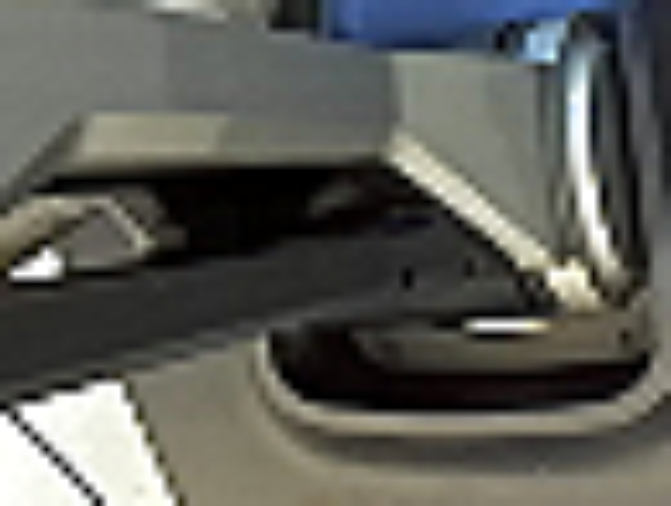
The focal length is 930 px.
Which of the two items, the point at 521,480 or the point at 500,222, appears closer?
the point at 500,222

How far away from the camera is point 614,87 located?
0.351 meters

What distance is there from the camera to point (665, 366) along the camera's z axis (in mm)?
364

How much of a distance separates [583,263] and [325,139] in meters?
0.137

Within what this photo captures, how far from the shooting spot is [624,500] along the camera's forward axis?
38.9cm

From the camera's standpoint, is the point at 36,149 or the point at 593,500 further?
the point at 593,500

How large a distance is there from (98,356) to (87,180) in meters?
0.035

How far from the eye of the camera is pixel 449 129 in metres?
0.281

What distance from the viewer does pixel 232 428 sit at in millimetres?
524

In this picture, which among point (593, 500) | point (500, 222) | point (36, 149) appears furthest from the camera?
point (593, 500)

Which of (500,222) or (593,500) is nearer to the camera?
(500,222)

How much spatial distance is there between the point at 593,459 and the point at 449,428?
6.4cm

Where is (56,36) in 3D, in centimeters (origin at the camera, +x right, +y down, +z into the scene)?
(-4.8, -3.9, 17.5)

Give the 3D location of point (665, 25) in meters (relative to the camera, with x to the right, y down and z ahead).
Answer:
(0.142, -0.098, 0.382)

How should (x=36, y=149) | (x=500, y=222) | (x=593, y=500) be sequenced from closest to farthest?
1. (x=36, y=149)
2. (x=500, y=222)
3. (x=593, y=500)

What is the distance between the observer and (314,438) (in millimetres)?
492

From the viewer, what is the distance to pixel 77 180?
0.627ft

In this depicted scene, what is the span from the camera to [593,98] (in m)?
0.332

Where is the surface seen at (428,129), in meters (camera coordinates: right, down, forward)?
(0.027, -0.036, 0.272)

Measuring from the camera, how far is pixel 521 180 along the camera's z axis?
30.8 centimetres

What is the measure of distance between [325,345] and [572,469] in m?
0.154

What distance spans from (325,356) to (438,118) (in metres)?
0.243

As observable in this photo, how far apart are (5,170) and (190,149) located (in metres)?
0.044
